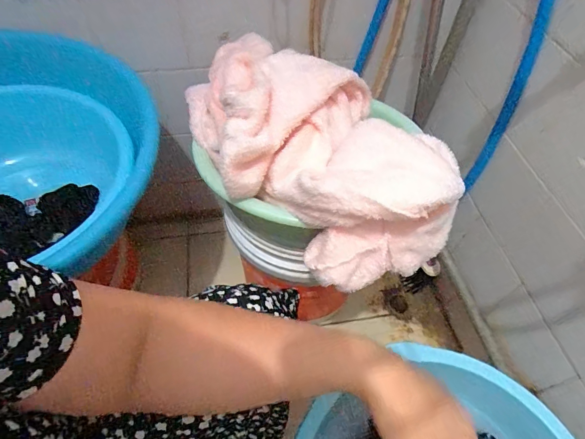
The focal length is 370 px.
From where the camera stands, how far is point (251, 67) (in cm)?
47.8

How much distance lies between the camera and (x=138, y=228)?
3.196 ft

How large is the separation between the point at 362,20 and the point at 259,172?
0.42 metres

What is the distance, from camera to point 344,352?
0.914ft

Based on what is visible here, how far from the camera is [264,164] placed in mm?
448

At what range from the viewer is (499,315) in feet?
2.15

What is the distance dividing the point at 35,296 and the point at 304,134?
1.081 ft

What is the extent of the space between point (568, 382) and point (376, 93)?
589 mm

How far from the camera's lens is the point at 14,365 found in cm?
22.7

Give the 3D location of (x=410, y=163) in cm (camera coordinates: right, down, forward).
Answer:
(12.1, -5.8, 38.1)

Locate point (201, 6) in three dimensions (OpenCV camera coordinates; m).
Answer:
(-0.148, -0.345, 0.600)

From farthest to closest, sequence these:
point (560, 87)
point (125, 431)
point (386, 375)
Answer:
point (560, 87)
point (125, 431)
point (386, 375)

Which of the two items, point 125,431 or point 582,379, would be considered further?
point 582,379

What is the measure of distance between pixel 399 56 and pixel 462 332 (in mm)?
630

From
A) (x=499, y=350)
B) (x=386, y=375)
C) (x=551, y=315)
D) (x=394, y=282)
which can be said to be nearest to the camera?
(x=386, y=375)

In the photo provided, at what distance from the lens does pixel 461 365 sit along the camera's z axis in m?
0.47

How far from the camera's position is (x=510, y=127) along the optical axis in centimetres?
59.9

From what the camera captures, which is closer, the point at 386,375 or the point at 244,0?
the point at 386,375

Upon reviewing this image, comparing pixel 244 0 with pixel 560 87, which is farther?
pixel 244 0

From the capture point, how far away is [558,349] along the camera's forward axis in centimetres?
57.1

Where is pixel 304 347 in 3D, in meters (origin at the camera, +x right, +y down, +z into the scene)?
(0.009, 0.098, 0.283)

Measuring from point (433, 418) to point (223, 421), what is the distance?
0.20m

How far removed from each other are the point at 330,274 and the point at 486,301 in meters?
0.42
